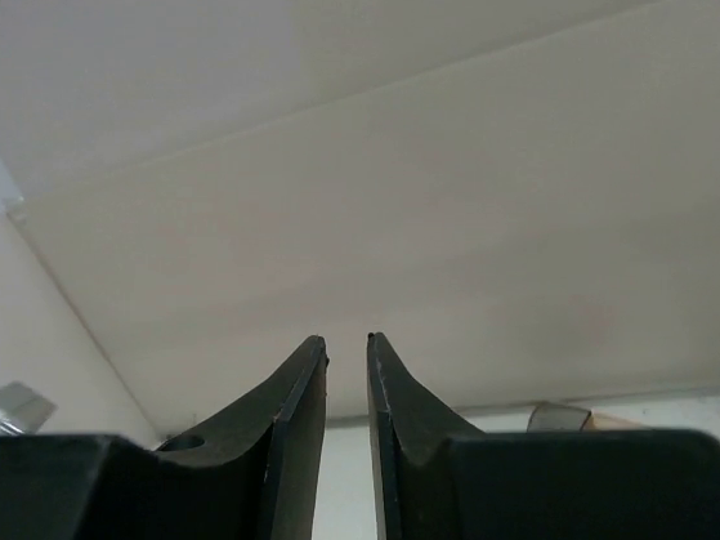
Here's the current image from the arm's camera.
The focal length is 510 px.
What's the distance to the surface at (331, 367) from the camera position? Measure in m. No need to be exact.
0.95 metres
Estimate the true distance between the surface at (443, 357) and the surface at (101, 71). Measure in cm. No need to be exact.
71 centimetres
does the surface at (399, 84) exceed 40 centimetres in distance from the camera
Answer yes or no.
Yes
